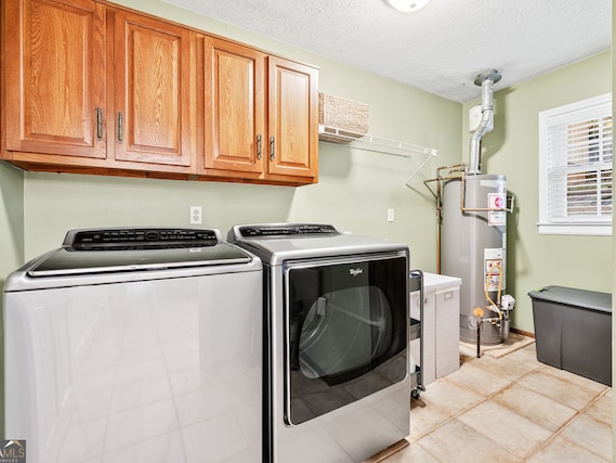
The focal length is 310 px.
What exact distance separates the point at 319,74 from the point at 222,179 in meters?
1.26

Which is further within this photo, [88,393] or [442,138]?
[442,138]

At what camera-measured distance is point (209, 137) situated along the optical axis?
169 cm

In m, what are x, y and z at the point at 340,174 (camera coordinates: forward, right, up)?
(2.63, 0.28, 0.49)

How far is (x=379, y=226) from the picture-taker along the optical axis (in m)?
2.87

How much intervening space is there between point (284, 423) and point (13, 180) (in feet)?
5.51

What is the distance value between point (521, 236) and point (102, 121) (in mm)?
3590

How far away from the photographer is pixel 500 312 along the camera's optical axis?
2834 mm

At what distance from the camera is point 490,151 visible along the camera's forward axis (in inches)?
131

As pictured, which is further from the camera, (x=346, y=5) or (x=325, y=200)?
(x=325, y=200)

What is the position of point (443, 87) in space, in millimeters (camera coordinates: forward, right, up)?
(3120, 1369, 1459)

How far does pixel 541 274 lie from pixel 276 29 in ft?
10.5

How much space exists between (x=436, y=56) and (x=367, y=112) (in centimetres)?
80

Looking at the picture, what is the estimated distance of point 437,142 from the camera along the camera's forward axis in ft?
10.9

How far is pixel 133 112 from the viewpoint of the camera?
1507mm

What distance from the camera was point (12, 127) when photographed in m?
1.26

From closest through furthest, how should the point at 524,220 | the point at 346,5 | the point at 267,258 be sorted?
the point at 267,258 → the point at 346,5 → the point at 524,220

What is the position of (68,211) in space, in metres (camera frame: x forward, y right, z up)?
(1.66, -1.31, 0.11)

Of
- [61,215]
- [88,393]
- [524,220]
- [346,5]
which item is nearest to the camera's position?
[88,393]

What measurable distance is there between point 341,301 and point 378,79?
232 centimetres

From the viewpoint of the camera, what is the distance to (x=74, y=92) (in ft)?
4.51

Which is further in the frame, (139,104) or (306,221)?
(306,221)

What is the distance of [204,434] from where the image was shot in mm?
1166
